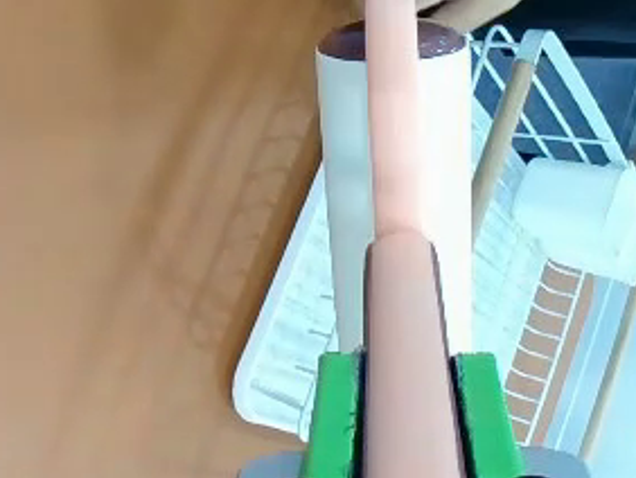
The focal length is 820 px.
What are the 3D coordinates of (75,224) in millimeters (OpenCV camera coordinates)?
(-126, -6, 414)

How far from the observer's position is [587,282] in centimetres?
105.4

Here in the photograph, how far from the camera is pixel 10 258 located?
387 millimetres

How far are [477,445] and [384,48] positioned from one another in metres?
0.090

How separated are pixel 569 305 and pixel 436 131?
87.9cm

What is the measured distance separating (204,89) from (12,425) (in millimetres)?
216

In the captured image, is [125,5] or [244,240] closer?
[125,5]

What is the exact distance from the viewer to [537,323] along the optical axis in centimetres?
94.1

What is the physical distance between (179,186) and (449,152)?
28.6 centimetres

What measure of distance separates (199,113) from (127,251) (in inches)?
3.50

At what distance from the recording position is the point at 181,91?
45.1 cm

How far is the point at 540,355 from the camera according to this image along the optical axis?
96.2 centimetres

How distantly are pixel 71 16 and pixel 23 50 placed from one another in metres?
0.031

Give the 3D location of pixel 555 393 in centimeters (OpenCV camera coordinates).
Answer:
(31.5, 21.0, 105.2)

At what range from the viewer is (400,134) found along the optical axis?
0.563 ft

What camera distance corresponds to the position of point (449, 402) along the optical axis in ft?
0.431

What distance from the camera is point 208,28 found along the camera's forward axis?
0.455 meters

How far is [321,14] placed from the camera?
0.526 meters

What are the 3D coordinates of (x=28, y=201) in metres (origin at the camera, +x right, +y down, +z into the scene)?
(-0.143, -0.017, 0.387)
